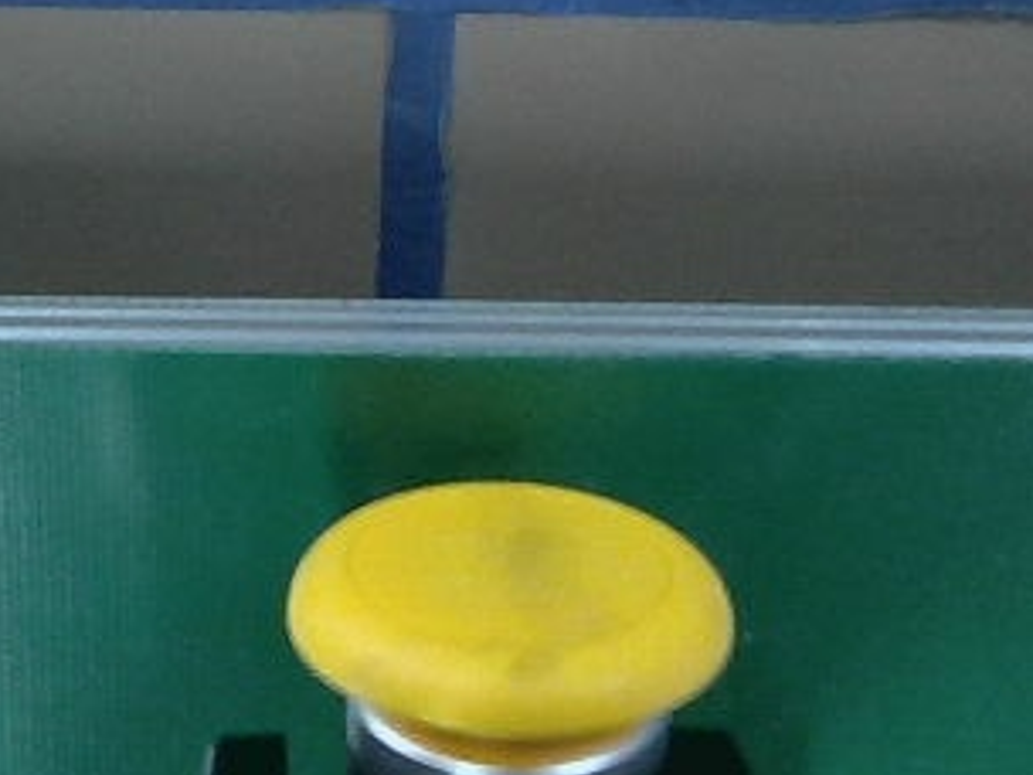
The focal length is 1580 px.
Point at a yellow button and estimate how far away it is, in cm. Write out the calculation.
Pixel: (477, 610)
Edge pixels: (290, 613), (732, 613)
Size in pixels = 732 - 290 = 442 px
Physical size ≈ 4.1 cm
Depth = focal length · physical size / size in pixels = 1580 · 4.1 / 442 = 14.7 cm
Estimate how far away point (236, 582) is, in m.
0.172
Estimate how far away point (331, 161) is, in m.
0.235
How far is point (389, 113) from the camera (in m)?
0.234
